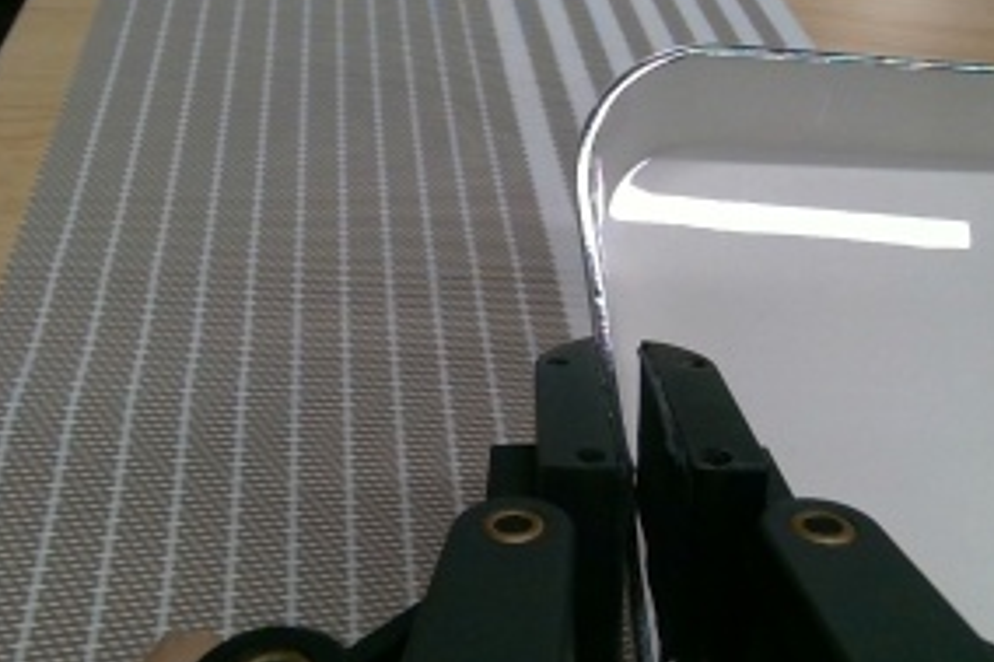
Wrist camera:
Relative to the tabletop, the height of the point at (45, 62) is 0.0 cm.
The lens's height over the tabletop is 16.9 cm.
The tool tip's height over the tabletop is 7.8 cm.
